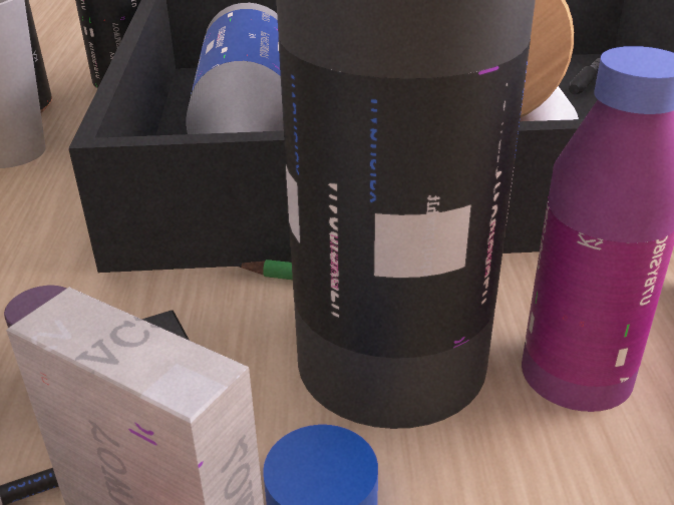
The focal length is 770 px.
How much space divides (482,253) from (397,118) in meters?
0.070

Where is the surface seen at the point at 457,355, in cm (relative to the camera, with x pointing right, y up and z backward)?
(4.9, -4.1, -31.0)

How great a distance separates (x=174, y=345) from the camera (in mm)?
232

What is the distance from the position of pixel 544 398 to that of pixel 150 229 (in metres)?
0.214

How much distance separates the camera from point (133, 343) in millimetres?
233

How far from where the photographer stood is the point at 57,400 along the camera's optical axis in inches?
9.67

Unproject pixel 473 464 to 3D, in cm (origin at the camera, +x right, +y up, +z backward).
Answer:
(5.5, -8.5, -30.9)

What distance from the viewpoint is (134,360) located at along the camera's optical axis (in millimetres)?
227

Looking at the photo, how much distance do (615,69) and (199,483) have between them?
0.190 metres

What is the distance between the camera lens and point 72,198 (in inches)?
19.11

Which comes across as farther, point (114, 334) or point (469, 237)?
point (469, 237)

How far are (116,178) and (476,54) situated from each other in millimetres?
217

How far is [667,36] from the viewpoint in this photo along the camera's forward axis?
57.4cm

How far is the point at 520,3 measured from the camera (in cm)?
23.9

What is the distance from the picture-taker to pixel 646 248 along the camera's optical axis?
0.283 metres

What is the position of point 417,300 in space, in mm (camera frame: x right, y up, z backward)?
(30, -18, -286)

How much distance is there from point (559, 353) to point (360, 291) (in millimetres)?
94

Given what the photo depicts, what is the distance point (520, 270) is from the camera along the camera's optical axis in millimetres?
416

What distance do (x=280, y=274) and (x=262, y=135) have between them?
73mm
